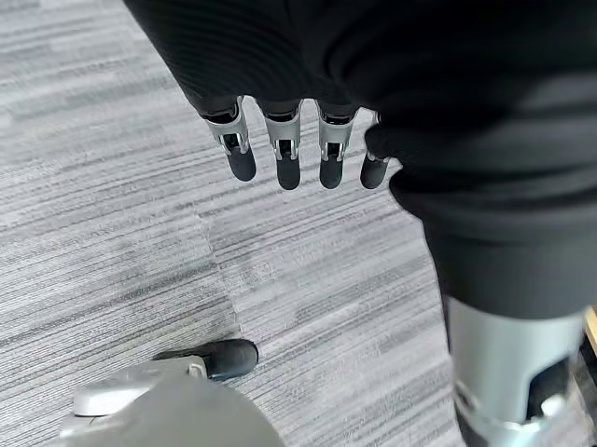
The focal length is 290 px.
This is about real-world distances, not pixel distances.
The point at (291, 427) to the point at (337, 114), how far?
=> Approximately 57.2 cm.
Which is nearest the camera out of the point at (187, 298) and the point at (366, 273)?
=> The point at (187, 298), it seems.
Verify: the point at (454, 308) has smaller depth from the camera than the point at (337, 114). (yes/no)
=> Yes
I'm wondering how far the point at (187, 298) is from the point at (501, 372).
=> That's roughly 54.6 cm.
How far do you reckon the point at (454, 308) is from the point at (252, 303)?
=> That's roughly 52.2 cm.
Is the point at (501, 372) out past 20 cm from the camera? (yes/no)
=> No
